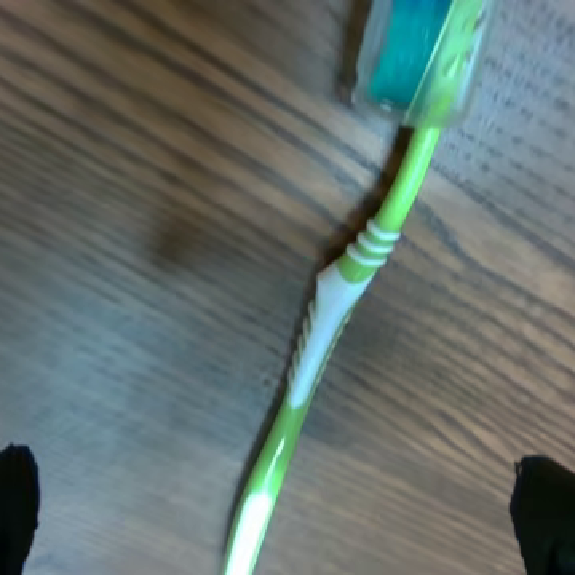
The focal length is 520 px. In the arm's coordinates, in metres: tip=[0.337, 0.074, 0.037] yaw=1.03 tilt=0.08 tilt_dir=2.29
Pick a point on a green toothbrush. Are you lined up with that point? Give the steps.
Green toothbrush: at (425, 32)
Spot straight below the gripper: (272, 350)
Offset right in the picture: about 0.028 m
Offset up in the picture: about 0.075 m
Picture right, in the arm's axes = (cos(yaw), sin(yaw)) = (cos(1.03), sin(1.03)) = (0.515, 0.857)
Picture up, in the arm's axes = (-sin(yaw), cos(yaw)) = (-0.857, 0.515)
Move = offset right * picture right + offset up * picture up = 0.028 * (0.515, 0.857) + 0.075 * (-0.857, 0.515) = (-0.050, 0.063) m
Goal = tip + move = (0.337, 0.074) + (-0.050, 0.063) = (0.287, 0.137) m
Distance to move = sqrt((-0.050)^2 + 0.063^2) = 0.080 m
Lined up (within 0.02 m)? 0.080 >= 0.02, so no
